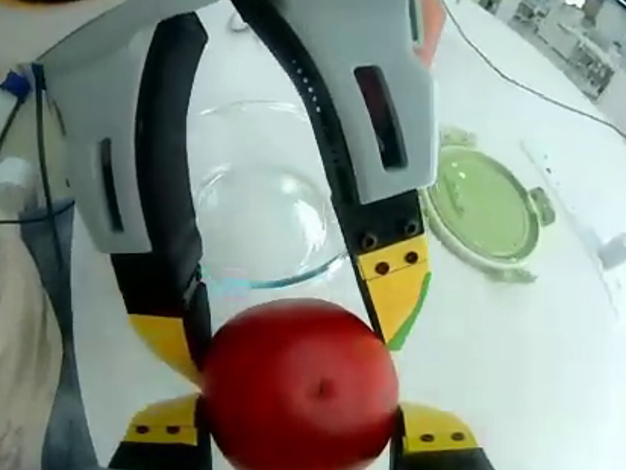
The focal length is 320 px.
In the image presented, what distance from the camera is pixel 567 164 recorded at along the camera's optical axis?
0.41 m

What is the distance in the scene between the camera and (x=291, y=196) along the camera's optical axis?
284mm

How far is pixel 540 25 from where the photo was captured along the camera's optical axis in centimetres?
283.0

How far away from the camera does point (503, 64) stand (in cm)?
57.7

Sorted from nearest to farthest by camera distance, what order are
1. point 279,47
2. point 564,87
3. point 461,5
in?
point 279,47 → point 564,87 → point 461,5

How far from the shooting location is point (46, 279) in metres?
0.33

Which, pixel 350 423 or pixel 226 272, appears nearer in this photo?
pixel 350 423

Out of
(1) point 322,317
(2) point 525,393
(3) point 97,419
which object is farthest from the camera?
(2) point 525,393

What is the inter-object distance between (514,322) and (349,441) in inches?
9.59

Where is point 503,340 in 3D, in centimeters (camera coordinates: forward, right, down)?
(23.8, 17.0, 9.2)

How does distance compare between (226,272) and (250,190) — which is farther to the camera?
(250,190)

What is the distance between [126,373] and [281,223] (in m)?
0.17

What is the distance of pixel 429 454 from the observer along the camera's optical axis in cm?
6.7

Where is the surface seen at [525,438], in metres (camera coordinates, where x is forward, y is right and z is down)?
(0.190, 0.185, 0.174)

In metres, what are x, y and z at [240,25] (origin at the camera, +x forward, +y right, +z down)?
(0.446, -0.122, -0.355)

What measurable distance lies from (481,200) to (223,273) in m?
0.27

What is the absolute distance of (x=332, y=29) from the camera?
63mm

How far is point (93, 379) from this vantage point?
178 millimetres

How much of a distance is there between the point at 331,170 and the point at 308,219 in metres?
0.19

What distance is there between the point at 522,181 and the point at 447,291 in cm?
22.1

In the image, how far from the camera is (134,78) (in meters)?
0.06

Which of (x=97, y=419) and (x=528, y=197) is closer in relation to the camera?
(x=97, y=419)

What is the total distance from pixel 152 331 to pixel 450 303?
231 mm
